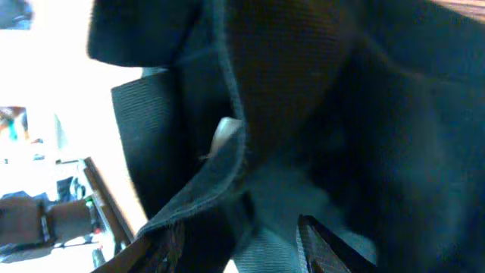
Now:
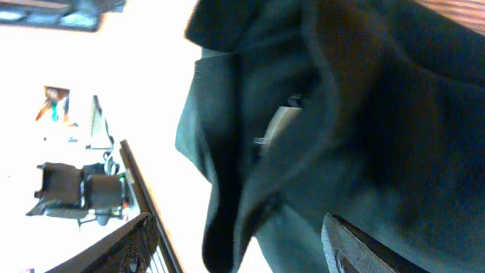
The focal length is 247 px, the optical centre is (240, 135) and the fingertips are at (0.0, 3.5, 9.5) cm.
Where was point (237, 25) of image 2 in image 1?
[173, 31]
